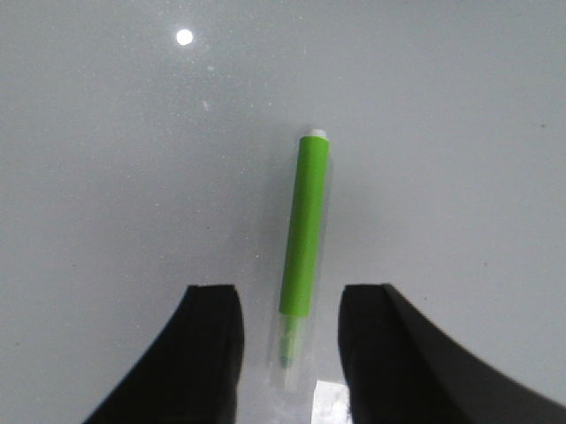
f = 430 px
What's your best estimate of how long the green marker is? (Unit: centimeters)
About 13.5 centimetres

how wide would u say the green marker is
(Unit: centimeters)
About 1.6 centimetres

What distance separates the green marker from the camera? (Unit: centimeters)
About 22.0 centimetres

